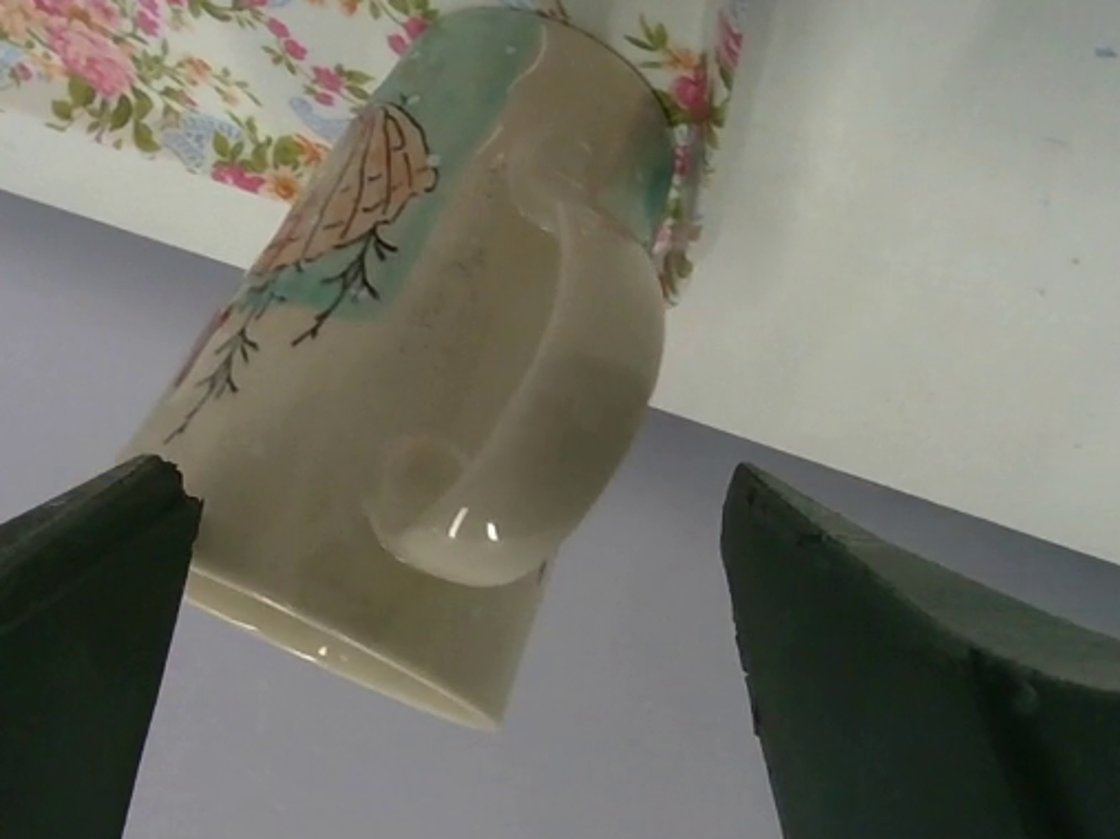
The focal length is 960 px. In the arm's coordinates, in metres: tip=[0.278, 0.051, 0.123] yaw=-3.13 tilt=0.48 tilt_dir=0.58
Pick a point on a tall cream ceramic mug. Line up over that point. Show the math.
Tall cream ceramic mug: pixel (398, 413)
Where the gripper would land: (447, 480)
Gap right in the image ~ -0.014 m
Gap up in the image ~ -0.006 m, after correcting for the viewing angle (in raw pixels, the point is above the landing spot)
Image right, in the arm's axes = (cos(yaw), sin(yaw)) = (cos(-3.13), sin(-3.13)) = (-1.000, -0.012)
Image up, in the arm's axes = (-sin(yaw), cos(yaw)) = (0.012, -1.000)
Move = gap right * image right + gap up * image up = -0.014 * (-1.000, -0.012) + (-0.006) * (0.012, -1.000) = (0.014, 0.006) m
Goal = tip + move = (0.278, 0.051) + (0.014, 0.006) = (0.292, 0.057) m
Length of the move = sqrt(0.014**2 + 0.006**2) = 0.015 m
Lined up to begin with (within 0.02 m)? 0.015 < 0.02, so yes
